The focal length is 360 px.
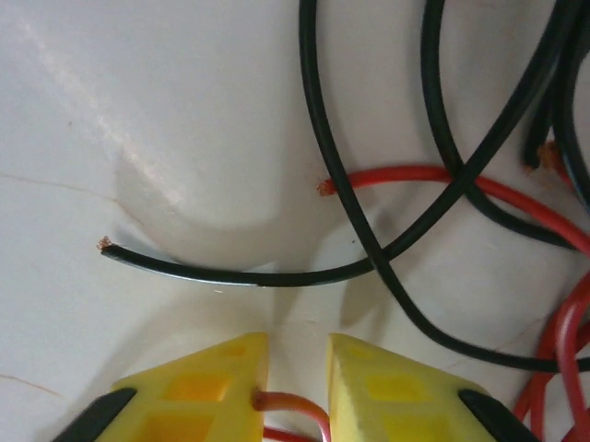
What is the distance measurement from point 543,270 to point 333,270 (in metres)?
0.05

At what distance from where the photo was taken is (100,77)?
0.227ft

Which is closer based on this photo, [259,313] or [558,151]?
[558,151]

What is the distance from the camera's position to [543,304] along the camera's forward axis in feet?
0.29

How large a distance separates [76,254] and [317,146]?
0.06 metres

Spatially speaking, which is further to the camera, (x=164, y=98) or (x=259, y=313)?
(x=259, y=313)

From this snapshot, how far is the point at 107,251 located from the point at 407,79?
0.07 meters

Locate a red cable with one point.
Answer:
(288, 401)

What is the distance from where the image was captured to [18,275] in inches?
3.41

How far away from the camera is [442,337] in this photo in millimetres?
88

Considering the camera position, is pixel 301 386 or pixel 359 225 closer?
pixel 359 225

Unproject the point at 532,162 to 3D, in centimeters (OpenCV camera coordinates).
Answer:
(4.9, -1.2, 7.4)

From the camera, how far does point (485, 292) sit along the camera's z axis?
0.09 m

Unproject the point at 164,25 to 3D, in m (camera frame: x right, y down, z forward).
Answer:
(-0.024, -0.036, 0.066)

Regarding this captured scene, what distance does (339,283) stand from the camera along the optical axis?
0.09 metres

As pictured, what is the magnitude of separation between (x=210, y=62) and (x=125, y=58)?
0.02 meters

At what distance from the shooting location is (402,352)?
0.316 ft

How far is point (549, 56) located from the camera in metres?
0.06
